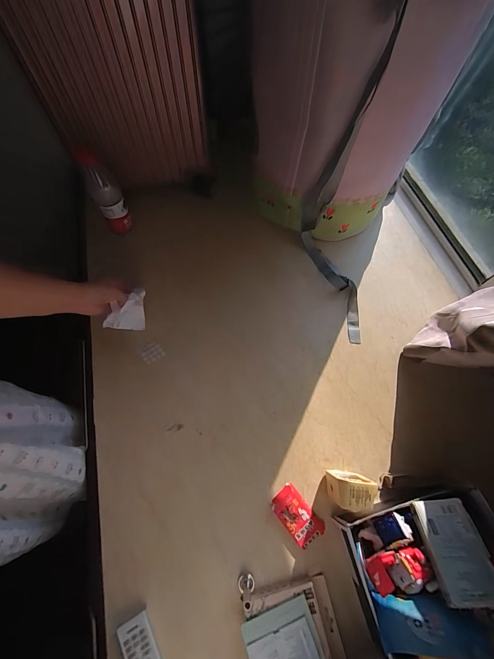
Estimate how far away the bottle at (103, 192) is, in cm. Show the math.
Edges: (79, 151), (129, 230)
Real size ≈ 20.3 cm
Size in the image = sqrt((129 - 79)^2 + (230 - 151)^2) = 93 px
Focal length ≈ 290 px
Distance from the camera = focal length * real size / size in the image = 290 * 20.3 / 93 = 63.3 cm
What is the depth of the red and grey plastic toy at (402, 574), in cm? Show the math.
Edges: (366, 571), (431, 571)
Real size ≈ 9.1 cm
Size in the image = 431 - 366 = 65 px
Distance from the camera = focal length * real size / size in the image = 290 * 9.1 / 65 = 40.6 cm
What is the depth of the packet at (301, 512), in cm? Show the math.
Edges: (277, 493), (315, 538)
Real size ≈ 10.5 cm
Size in the image = sqrt((315 - 277)^2 + (538 - 493)^2) = 59 px
Distance from the camera = focal length * real size / size in the image = 290 * 10.5 / 59 = 51.6 cm
